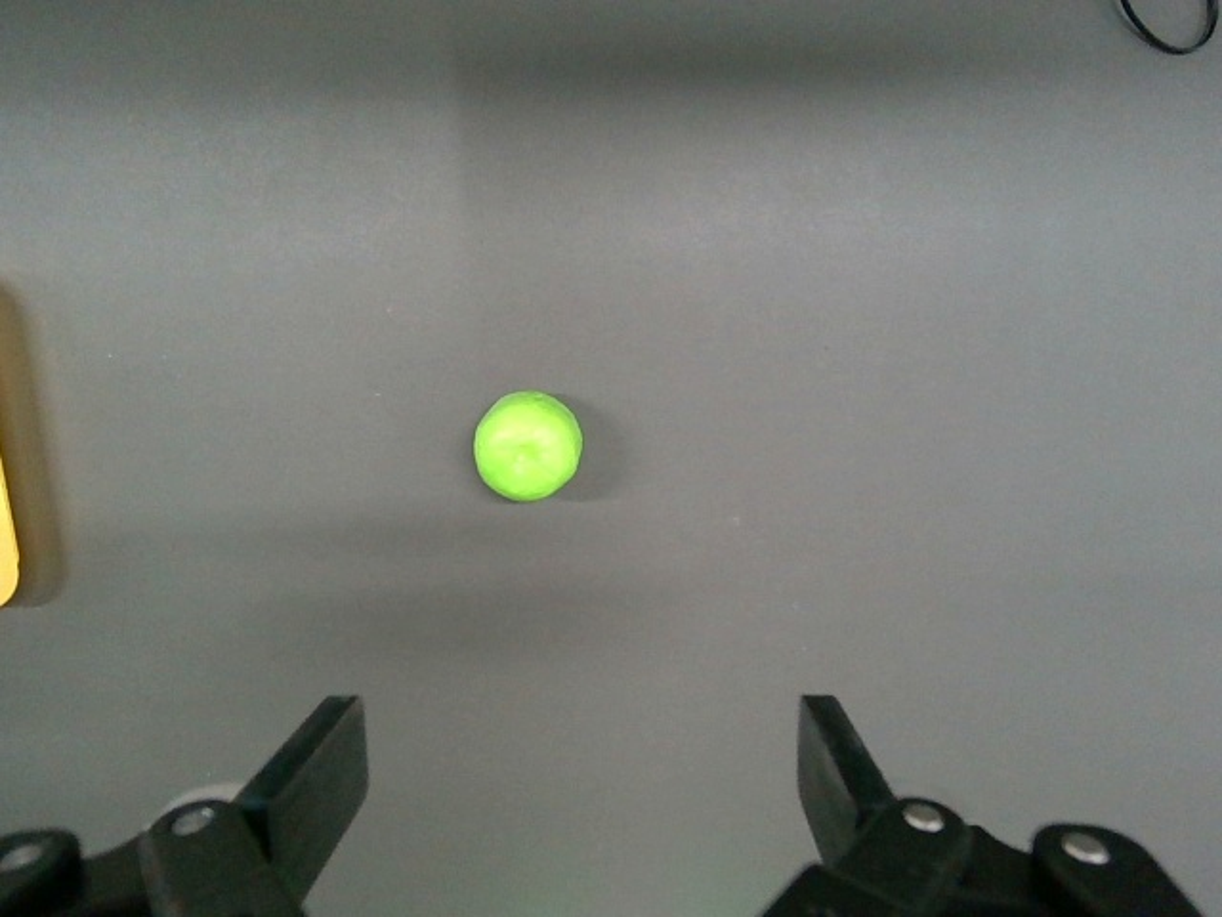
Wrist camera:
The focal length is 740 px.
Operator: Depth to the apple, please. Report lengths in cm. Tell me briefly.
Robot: I'd say 50.0 cm.
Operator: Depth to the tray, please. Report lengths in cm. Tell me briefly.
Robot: I'd say 56.5 cm.
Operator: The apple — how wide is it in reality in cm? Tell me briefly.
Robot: Maybe 7.7 cm.
